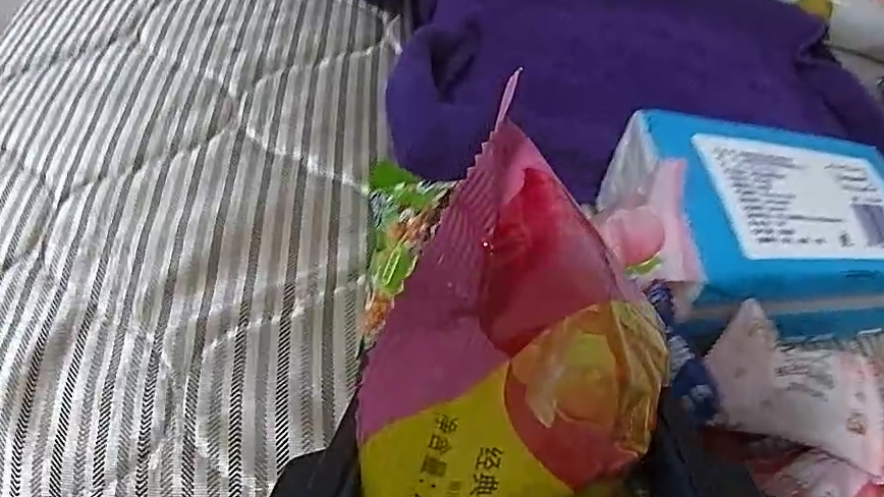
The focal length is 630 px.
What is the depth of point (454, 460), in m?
0.084
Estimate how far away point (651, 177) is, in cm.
23.4
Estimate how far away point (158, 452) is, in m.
0.173
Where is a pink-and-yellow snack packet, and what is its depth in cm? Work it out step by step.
Pixel: (516, 364)
Opposite edges: (385, 320), (642, 453)
Span in the image = sqrt((642 - 385)^2 + (453 - 320)^2) = 289 px
True span ≈ 4.5 cm
Depth = focal length * true span / span in the image = 630 * 4.5 / 289 = 9.8 cm
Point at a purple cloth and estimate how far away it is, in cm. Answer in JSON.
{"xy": [607, 38], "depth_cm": 39.5}
